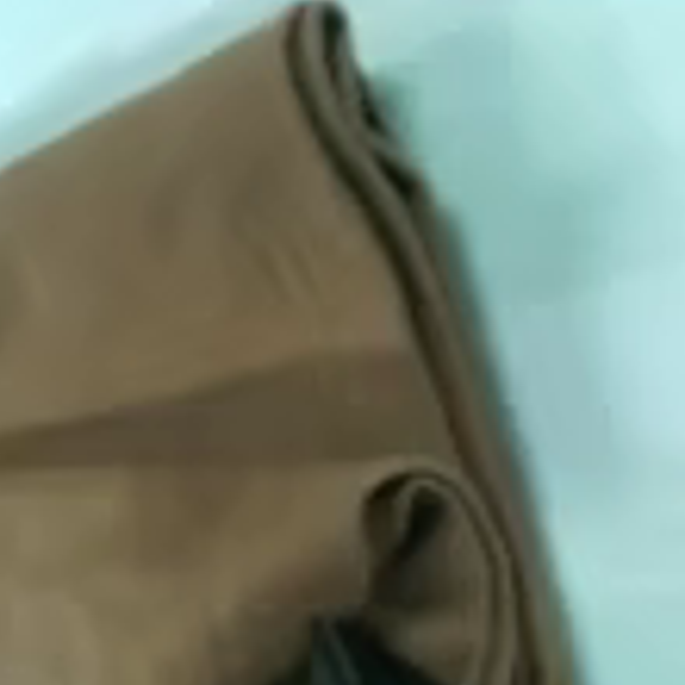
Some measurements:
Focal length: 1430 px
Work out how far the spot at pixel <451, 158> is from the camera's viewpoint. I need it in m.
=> about 0.192 metres
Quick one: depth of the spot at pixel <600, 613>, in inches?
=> about 7.8 inches
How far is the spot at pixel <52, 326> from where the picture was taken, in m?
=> about 0.225 metres
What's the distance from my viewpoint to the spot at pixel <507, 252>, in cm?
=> about 19.1 centimetres
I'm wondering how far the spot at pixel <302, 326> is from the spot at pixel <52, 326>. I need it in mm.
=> about 48 millimetres
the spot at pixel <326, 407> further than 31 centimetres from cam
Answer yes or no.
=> no
